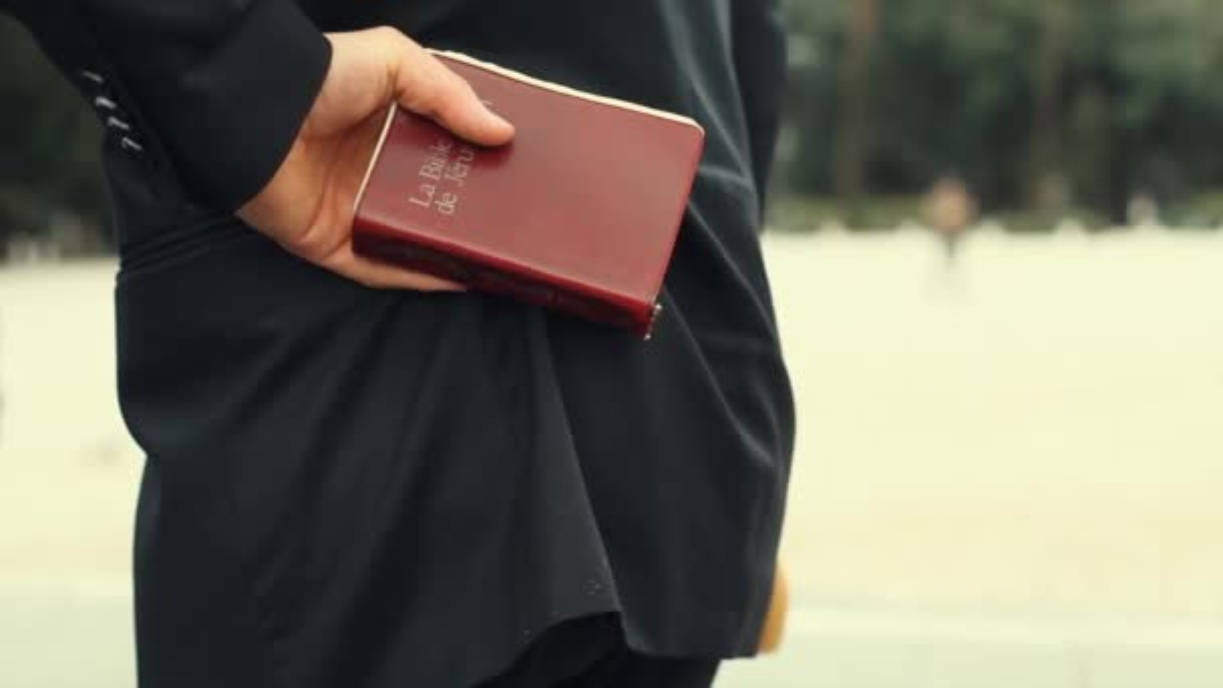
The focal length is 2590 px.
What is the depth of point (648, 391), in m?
1.32
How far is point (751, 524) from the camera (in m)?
1.37
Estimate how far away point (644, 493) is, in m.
1.32
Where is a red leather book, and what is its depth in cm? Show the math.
Position in the image: (538, 198)
Endpoints: (365, 186), (682, 210)
Size in pixels = √((682 - 365)² + (210 - 186)²) = 318 px
True size ≈ 16.0 cm
Distance from the camera = focal length · true size / size in pixels = 2590 · 16.0 / 318 = 130.3 cm
